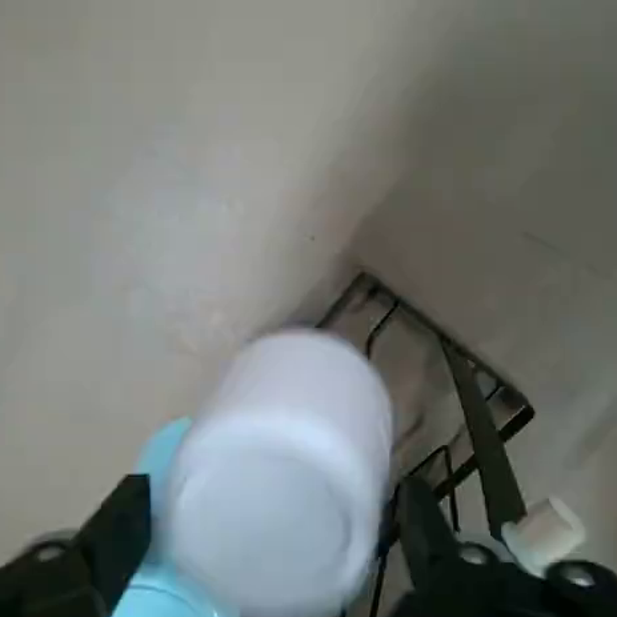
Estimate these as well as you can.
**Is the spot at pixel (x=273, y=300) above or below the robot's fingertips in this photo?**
above

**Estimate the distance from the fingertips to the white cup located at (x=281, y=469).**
1.1 cm

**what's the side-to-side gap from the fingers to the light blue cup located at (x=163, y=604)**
left by 3.7 cm

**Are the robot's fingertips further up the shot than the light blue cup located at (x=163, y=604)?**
yes

